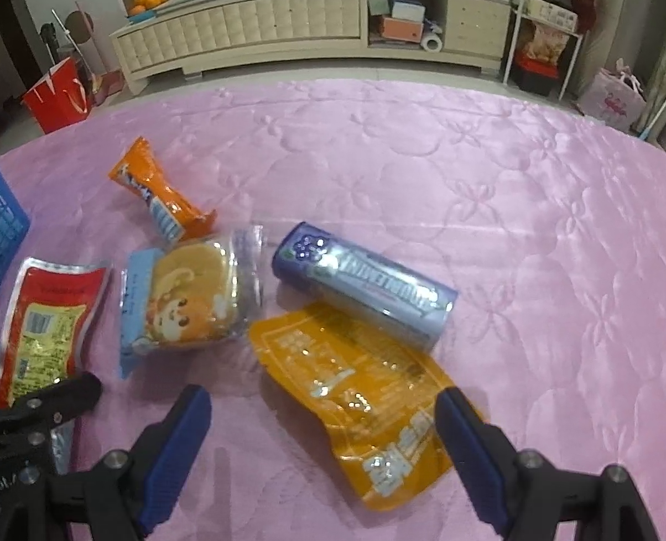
distance from camera to pixel [550, 208]: 17.9cm.
pixel of the orange pouch: [364, 393]
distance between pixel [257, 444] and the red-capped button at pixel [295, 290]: Not found.
camera-to-pixel [414, 508] distance: 10.1cm.
